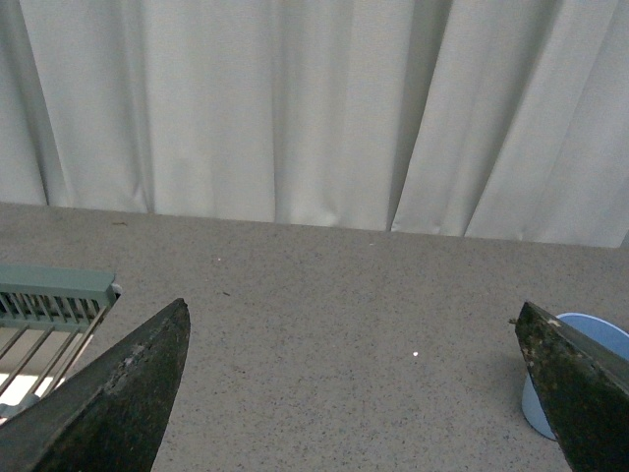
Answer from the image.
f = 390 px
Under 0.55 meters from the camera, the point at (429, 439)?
yep
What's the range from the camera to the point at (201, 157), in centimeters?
61.5 centimeters
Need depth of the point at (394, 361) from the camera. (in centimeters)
43.7 centimeters
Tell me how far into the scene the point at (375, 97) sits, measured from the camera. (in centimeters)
54.4 centimeters
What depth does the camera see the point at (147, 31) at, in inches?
20.5 inches
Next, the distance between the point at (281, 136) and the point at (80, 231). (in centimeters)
35.2 centimeters
